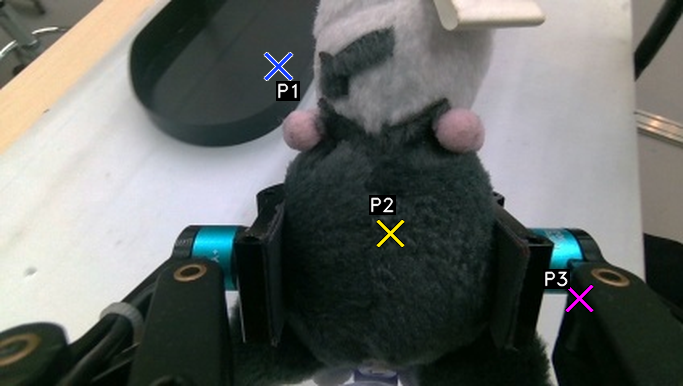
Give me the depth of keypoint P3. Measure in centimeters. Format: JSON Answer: {"result_cm": 6}
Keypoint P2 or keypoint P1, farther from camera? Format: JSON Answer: {"result": "keypoint P1"}
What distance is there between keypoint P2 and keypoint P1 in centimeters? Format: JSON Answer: {"result_cm": 32}
